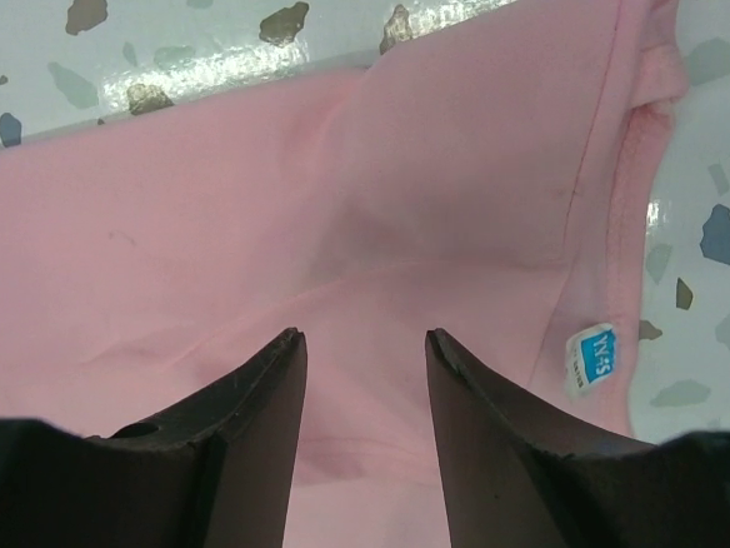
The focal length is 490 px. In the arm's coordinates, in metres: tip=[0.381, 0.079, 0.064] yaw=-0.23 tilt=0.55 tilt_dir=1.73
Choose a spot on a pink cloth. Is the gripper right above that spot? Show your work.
Pink cloth: at (456, 185)
Where the gripper would land: (394, 280)
Error right in the image ≈ 0.022 m
Error up in the image ≈ 0.040 m
Image right, in the arm's axes = (cos(yaw), sin(yaw)) = (cos(-0.23), sin(-0.23)) = (0.974, -0.228)
Image up, in the arm's axes = (-sin(yaw), cos(yaw)) = (0.228, 0.974)
Move = error right × image right + error up × image up = 0.022 × (0.974, -0.228) + 0.040 × (0.228, 0.974) = (0.031, 0.034) m
Goal = tip + move = (0.381, 0.079) + (0.031, 0.034) = (0.412, 0.113) m
Length of the move = √(0.031² + 0.034²) = 0.046 m
Lined up (within 0.02 m)? 0.046 ≥ 0.02, so no
